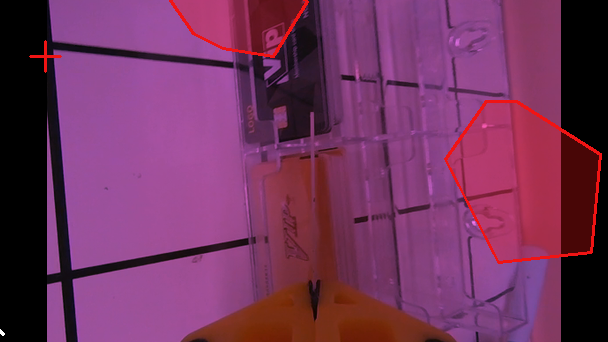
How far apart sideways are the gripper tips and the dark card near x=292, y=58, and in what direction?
Approximately 10 millimeters left.
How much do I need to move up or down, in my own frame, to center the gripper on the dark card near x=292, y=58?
Offset is 48 millimeters up.
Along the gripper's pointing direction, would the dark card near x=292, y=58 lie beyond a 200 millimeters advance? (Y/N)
N
